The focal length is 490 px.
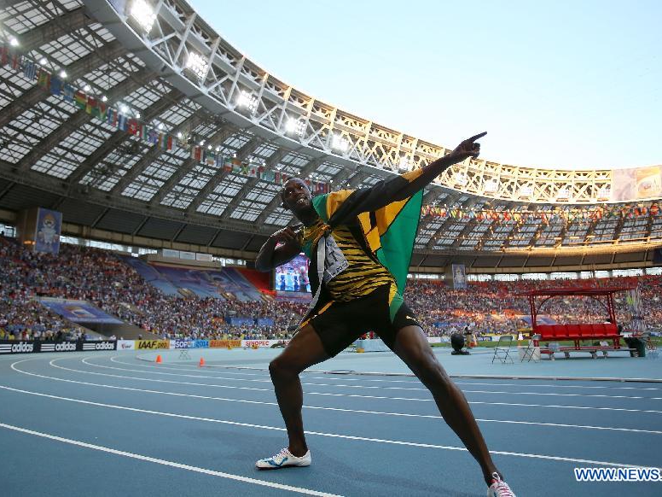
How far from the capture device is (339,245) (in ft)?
11.8

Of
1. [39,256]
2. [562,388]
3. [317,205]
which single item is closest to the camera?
[317,205]

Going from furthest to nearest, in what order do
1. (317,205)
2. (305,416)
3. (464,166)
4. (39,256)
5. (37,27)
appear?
1. (464,166)
2. (39,256)
3. (37,27)
4. (305,416)
5. (317,205)

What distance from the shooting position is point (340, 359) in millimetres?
22475

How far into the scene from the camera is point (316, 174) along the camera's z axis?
43.3 m

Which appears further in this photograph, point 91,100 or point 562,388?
point 91,100

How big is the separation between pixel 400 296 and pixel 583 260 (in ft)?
258

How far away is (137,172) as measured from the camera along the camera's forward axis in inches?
1491

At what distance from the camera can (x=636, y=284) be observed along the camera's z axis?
212ft

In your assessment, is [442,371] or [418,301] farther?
[418,301]

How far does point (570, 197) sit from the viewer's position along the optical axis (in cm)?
5528

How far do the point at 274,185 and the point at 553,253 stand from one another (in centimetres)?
4498

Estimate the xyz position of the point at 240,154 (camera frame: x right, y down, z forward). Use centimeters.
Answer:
(-711, -730, 3792)

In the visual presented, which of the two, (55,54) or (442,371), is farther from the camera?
(55,54)

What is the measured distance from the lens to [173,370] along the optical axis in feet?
53.2

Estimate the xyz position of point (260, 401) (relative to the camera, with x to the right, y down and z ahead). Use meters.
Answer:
(-1.16, 2.52, 7.98)

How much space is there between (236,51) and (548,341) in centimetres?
2484

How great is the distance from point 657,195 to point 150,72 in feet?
167

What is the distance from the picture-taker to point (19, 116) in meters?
30.1

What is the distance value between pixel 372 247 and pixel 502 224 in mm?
59145

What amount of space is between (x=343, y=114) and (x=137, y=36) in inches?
802

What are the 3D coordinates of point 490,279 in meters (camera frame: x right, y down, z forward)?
(24.63, 4.80, 75.12)

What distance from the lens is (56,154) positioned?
1364 inches
